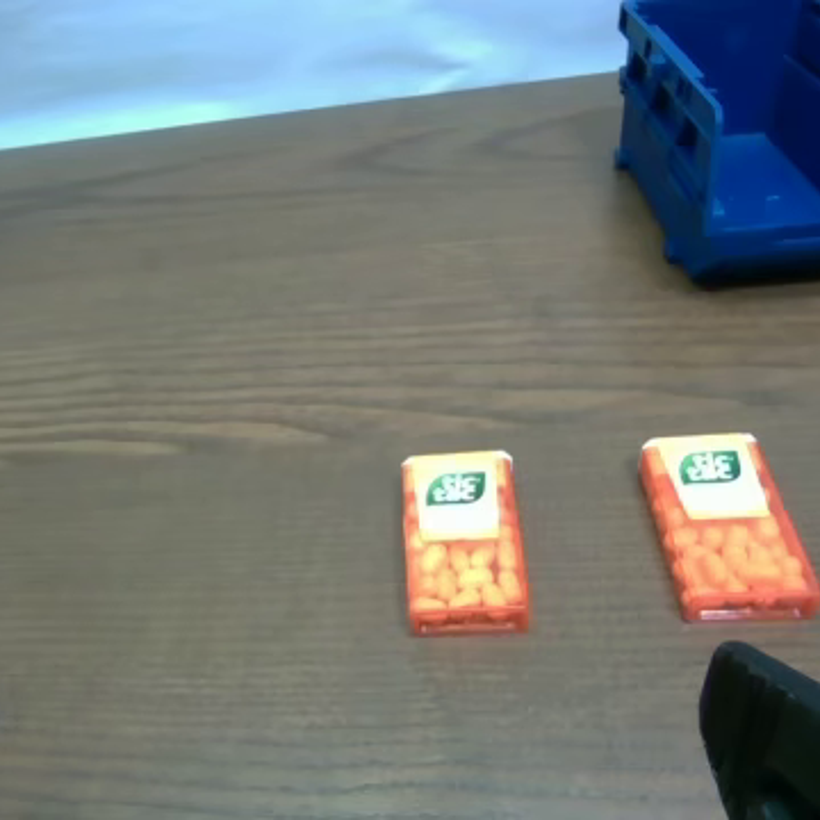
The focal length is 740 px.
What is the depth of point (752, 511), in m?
0.232
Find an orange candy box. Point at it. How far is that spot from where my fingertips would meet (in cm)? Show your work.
Where the fingertips would meet: pixel (332, 685), depth ≈ 9.6 cm
Orange candy box: pixel (739, 561), depth ≈ 22.0 cm
Forward = object depth − fingertip depth = 22.0 − 9.6 = 12.4 cm
Right of the fingertips ≈ 12.2 cm
Down from the fingertips ≈ 0.9 cm
Straight-line distance = √(forward² + right² + down²) = √(12.4² + 12.2² + 0.9²) = 17.4 cm
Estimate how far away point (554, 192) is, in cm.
41.0
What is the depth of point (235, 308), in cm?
37.3
